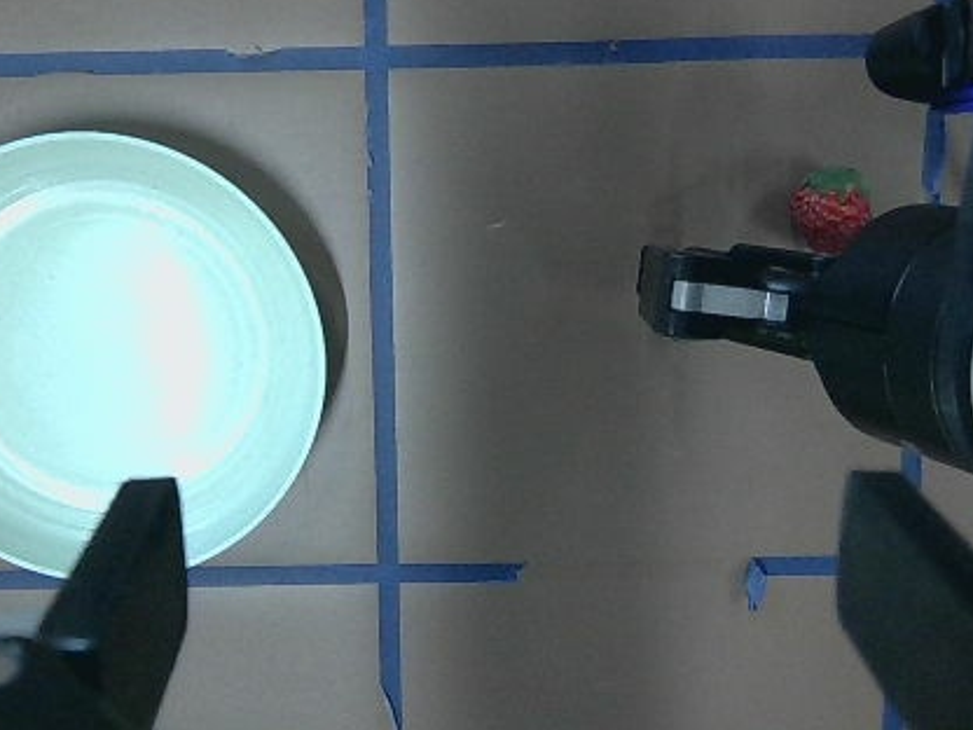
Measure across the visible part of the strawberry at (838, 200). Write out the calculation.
True span ≈ 3.2 cm
Endpoints: (803, 235), (861, 178)
Apparent span = √((861 - 803)² + (235 - 178)²) = 81 px
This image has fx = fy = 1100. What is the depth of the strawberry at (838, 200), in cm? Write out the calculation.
Distance = focal length · true span / apparent span = 1100 · 3.2 / 81 = 43.5 cm
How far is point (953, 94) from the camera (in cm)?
29.6
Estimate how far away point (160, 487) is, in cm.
14.0
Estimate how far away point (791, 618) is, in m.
0.509
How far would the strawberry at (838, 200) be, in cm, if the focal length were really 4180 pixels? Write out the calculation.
Distance = focal length · true span / apparent span = 4180 · 3.2 / 81 = 165.1 cm
